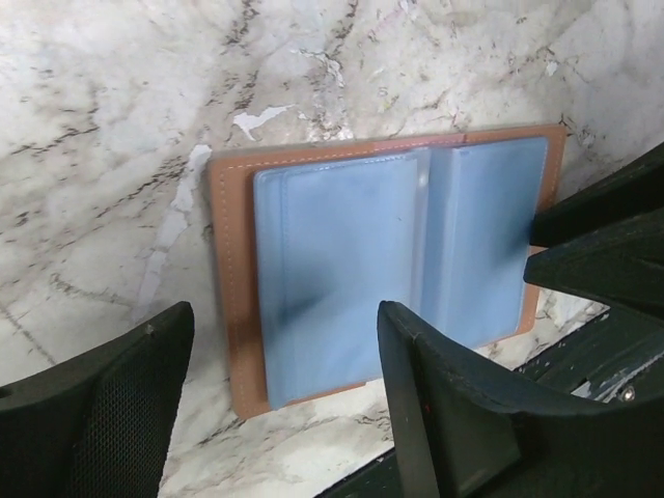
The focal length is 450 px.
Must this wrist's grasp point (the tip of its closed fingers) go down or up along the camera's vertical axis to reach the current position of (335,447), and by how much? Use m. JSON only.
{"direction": "down", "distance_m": 0.074}

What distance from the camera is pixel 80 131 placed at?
0.404ft

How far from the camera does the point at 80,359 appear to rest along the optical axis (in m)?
0.091

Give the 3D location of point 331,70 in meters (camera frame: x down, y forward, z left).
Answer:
(-0.060, 0.151, 0.000)

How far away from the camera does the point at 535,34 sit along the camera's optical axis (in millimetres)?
184

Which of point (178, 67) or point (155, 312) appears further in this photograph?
point (155, 312)

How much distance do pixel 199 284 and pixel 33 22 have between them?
0.289 ft

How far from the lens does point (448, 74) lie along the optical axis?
0.171 meters

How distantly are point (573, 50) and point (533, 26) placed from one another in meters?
0.026

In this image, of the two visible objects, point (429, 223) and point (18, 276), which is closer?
point (18, 276)

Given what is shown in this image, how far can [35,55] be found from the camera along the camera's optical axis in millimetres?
113

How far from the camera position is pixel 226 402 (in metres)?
0.175

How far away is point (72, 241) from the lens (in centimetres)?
13.1

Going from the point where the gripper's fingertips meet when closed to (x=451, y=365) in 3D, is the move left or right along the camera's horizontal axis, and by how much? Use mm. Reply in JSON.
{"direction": "right", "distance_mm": 39}

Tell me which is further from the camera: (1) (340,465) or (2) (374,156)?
(1) (340,465)

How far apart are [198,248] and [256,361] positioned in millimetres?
50

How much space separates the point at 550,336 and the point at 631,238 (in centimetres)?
11.4

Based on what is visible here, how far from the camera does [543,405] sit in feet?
0.215

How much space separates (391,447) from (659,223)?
0.506 ft

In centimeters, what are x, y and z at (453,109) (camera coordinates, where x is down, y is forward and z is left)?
(-5.4, 17.8, -4.7)

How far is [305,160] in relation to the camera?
0.507 ft

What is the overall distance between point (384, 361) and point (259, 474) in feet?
0.326

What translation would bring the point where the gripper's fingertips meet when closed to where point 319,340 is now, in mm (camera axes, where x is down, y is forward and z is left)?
(15, 26, -10)

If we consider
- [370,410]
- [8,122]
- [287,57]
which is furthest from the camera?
[370,410]

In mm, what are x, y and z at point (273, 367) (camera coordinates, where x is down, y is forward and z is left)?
(45, 169, 22)

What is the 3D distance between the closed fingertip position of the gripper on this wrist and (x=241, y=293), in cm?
1.9

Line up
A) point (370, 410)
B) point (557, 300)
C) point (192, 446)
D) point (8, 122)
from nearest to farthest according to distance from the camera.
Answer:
point (8, 122) < point (192, 446) < point (370, 410) < point (557, 300)
